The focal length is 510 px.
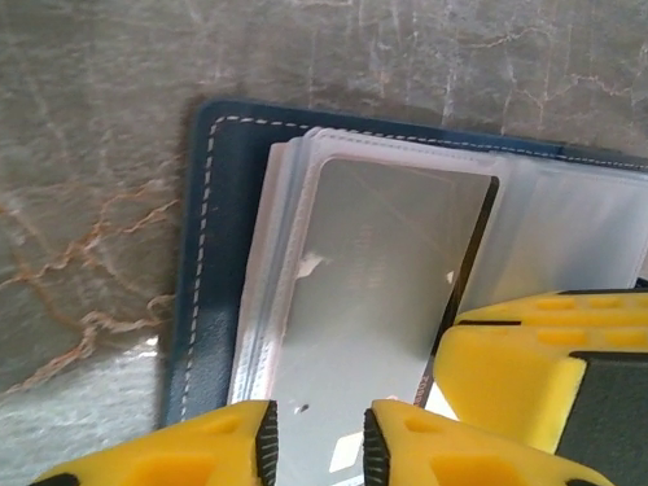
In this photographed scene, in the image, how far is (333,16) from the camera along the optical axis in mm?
98

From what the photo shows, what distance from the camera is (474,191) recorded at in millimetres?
124

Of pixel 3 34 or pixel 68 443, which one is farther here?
pixel 68 443

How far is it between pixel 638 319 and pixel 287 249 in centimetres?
8.7

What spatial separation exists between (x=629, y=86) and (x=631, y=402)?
103 millimetres

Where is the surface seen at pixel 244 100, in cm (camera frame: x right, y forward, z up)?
(-1.5, 9.4, 2.6)

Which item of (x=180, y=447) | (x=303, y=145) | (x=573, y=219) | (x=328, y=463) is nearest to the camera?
(x=180, y=447)

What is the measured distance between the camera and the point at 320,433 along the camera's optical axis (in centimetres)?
12.4

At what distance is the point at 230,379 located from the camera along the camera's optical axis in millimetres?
112

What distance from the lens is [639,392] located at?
3.77 inches

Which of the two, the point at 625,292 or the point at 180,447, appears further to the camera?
the point at 625,292

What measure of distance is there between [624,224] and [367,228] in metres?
0.101

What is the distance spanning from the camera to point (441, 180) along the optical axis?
117mm

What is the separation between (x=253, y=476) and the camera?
0.236 feet

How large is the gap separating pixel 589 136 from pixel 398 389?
0.095 m

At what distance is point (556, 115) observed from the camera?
143 millimetres

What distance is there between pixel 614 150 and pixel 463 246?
75 millimetres

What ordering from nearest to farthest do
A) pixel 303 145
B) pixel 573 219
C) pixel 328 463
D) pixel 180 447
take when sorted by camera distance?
pixel 180 447 → pixel 303 145 → pixel 328 463 → pixel 573 219

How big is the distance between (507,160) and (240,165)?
6.9cm

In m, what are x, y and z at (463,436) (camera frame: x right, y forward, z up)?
(0.020, 0.076, -0.028)

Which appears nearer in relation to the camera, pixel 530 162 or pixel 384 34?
pixel 384 34

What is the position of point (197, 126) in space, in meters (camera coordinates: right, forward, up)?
(-0.023, 0.091, 0.021)

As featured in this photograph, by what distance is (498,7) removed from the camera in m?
0.117
